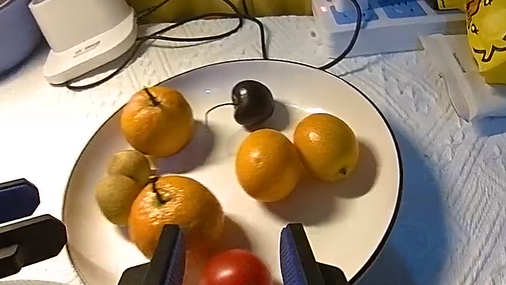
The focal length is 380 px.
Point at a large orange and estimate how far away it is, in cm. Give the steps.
Position in the image: (181, 200)
Opposite edges: (128, 218), (222, 211)
Apparent span = sqrt((222 - 128)^2 + (218 - 211)^2) = 94 px
Physical span: about 4.3 cm
Distance from the camera = focal length * physical span / apparent span = 380 * 4.3 / 94 = 17.4 cm
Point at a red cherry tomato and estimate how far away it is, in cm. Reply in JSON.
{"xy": [235, 281], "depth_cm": 13.8}
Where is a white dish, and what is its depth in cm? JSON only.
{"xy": [347, 217], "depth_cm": 17.5}
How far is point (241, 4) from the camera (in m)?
0.360
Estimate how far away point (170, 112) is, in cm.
21.2
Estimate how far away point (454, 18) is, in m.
0.247
